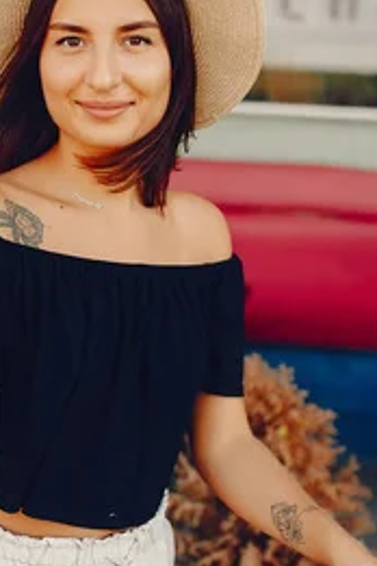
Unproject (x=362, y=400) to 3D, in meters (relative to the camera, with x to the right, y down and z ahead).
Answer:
(0.87, 0.59, 6.88)

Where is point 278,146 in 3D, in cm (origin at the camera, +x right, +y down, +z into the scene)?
(52, -80, 804)

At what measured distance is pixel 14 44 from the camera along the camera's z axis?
1989 mm

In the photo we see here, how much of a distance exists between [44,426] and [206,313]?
1.03 ft

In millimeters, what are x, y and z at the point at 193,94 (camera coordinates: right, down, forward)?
(7, -268, 1956)

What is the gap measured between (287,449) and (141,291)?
5.19 ft

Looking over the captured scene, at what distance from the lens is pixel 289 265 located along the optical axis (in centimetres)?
702

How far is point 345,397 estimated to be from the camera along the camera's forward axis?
6910 millimetres

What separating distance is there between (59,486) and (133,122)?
0.49 meters

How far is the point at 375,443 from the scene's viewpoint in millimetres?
6623

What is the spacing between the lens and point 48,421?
69.4 inches

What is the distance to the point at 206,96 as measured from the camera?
2.11m

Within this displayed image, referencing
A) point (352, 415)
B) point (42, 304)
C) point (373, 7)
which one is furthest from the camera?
point (373, 7)

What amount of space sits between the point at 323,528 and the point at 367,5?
747 centimetres

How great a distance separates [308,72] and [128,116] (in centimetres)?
712

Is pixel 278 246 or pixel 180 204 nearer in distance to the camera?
pixel 180 204

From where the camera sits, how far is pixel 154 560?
1908 mm

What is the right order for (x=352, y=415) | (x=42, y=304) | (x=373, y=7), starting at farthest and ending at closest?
(x=373, y=7) → (x=352, y=415) → (x=42, y=304)

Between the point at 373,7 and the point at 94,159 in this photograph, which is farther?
the point at 373,7

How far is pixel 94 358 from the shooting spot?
176 cm

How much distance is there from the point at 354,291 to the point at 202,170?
1.22 m

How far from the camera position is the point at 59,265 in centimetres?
178
